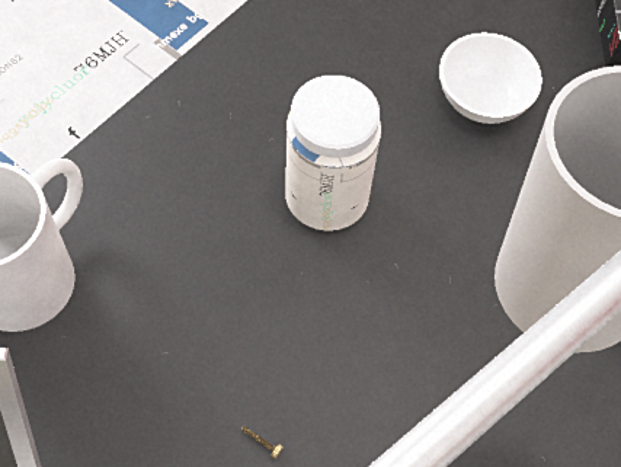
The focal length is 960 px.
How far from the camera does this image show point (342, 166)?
0.638m

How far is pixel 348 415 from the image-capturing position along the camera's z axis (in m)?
0.656

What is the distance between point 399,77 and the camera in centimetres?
79.3

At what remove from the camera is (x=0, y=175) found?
0.635 metres

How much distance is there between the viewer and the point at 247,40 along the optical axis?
2.639 ft
